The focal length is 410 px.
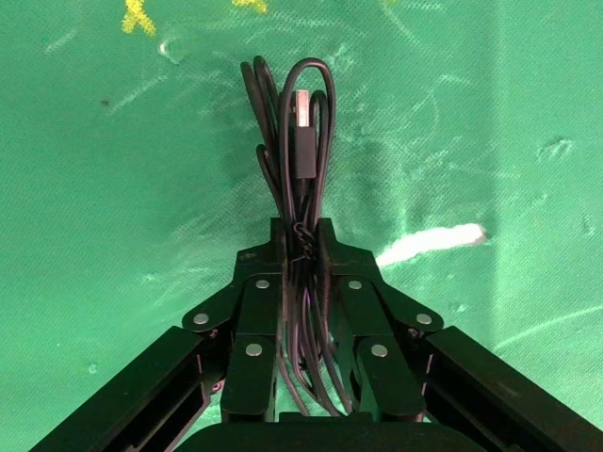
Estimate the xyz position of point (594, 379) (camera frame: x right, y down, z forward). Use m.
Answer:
(0.141, 0.074, 0.204)

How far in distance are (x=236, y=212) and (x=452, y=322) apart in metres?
0.11

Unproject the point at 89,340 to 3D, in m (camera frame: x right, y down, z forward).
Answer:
(-0.090, 0.048, 0.168)

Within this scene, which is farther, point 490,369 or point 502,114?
point 502,114

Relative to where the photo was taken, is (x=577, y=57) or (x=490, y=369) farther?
(x=577, y=57)

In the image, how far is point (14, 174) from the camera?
0.15 m

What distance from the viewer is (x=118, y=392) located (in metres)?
0.08

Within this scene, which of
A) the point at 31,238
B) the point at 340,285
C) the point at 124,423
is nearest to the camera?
the point at 124,423

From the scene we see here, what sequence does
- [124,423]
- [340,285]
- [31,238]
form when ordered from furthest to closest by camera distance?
[31,238], [340,285], [124,423]

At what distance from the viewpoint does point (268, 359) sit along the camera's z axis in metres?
0.09

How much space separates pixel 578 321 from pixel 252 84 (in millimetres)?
180

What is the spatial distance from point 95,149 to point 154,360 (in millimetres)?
100

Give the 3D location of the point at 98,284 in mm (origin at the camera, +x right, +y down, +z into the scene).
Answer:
(-83, 24, 163)

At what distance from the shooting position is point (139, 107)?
15.1cm

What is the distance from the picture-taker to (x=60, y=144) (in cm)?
15.0

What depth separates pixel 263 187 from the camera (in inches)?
6.44

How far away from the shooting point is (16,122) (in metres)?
0.15

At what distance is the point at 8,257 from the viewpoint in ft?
0.51

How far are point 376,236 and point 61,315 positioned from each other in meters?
0.14

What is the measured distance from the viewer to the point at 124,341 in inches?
6.66

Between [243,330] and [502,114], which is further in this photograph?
[502,114]

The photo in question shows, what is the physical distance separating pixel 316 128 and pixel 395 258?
66mm

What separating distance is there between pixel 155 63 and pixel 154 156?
1.34 inches
